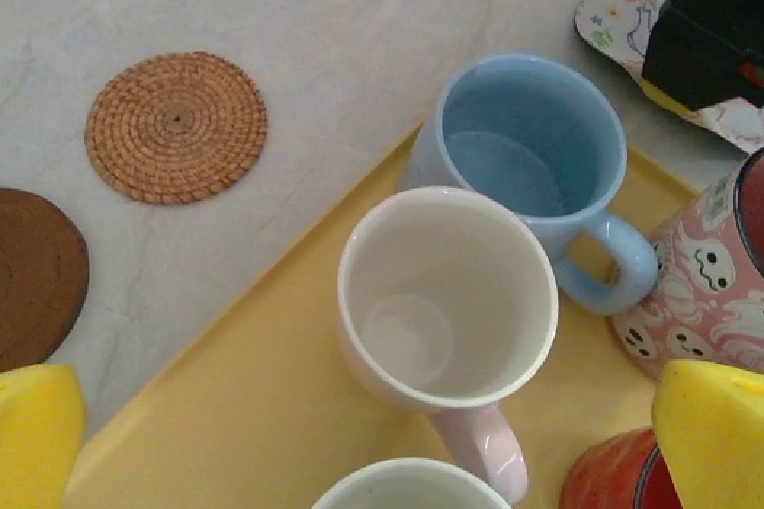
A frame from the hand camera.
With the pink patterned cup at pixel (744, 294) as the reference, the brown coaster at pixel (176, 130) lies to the left in the picture.
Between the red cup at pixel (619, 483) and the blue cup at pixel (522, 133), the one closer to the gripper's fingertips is the red cup.
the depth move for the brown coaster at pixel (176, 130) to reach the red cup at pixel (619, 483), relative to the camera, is closer
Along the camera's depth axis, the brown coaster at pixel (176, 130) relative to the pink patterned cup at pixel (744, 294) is farther.
